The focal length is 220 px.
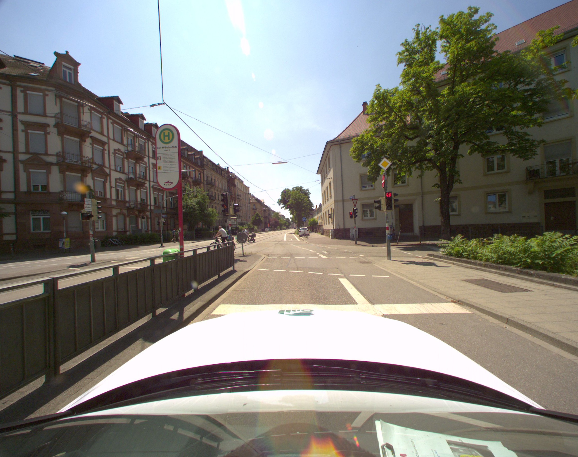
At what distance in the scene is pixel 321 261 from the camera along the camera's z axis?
979 centimetres

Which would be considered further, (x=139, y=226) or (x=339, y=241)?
(x=139, y=226)

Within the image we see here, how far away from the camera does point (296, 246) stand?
1755cm

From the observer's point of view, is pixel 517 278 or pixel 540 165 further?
pixel 540 165

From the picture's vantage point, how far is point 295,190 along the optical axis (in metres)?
63.0

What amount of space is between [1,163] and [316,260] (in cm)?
2955

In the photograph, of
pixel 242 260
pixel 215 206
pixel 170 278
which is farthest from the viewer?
pixel 215 206

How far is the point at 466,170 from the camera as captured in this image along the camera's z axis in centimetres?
1791

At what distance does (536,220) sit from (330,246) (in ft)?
48.2

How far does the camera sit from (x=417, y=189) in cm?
1996

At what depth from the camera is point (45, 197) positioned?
20458 mm

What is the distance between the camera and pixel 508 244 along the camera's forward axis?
247 inches

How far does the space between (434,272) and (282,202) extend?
5476 cm

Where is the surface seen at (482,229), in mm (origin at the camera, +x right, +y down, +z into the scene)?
(15220, 175, 17370)

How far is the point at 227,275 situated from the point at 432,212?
19.5 m

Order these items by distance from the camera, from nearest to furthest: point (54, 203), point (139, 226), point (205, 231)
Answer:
point (54, 203) < point (139, 226) < point (205, 231)

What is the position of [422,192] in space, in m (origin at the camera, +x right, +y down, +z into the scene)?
(11.79, -3.12, 19.68)

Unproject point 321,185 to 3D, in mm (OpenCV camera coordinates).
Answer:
(4619, -6595, 34957)

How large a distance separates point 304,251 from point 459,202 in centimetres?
1457

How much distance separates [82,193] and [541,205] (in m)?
39.3

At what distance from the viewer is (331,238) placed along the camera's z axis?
23.8 m

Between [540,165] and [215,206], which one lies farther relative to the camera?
[215,206]

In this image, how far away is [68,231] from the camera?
21.5 metres
